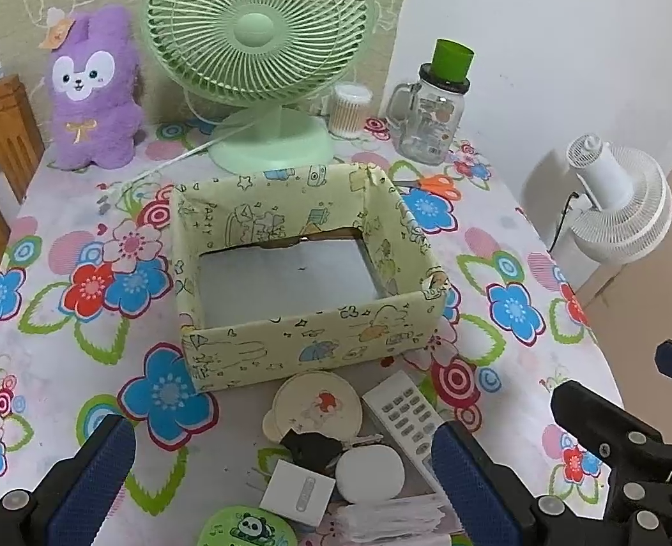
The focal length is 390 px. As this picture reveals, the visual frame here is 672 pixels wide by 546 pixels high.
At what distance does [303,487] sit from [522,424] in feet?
0.74

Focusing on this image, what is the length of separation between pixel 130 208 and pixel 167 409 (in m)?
0.26

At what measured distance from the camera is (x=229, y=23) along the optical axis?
28.0 cm

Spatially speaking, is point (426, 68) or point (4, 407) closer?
point (4, 407)

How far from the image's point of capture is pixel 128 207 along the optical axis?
41.7cm

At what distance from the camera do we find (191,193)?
316mm

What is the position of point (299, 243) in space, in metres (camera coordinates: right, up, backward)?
(-0.037, 0.031, -0.409)

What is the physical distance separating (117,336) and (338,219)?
0.24 m

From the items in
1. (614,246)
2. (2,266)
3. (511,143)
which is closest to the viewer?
(2,266)

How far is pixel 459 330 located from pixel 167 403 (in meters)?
0.29

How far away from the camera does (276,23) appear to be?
28.7cm

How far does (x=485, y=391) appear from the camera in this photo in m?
0.35

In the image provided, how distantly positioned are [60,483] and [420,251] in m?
0.29

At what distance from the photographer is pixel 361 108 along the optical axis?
0.54 meters

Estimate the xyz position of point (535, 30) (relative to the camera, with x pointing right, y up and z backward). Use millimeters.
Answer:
(381, 448, -553)

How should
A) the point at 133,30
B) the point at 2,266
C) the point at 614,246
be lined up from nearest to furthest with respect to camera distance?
the point at 2,266 < the point at 133,30 < the point at 614,246

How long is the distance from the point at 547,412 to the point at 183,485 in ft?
1.15

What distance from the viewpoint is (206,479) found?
0.26 m

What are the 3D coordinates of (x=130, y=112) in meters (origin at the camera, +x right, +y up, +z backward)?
(-0.258, 0.218, -0.430)

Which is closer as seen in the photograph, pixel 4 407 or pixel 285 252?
pixel 4 407

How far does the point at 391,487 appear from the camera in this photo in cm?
26.6

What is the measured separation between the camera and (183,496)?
0.24 m

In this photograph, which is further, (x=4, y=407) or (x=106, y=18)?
(x=106, y=18)
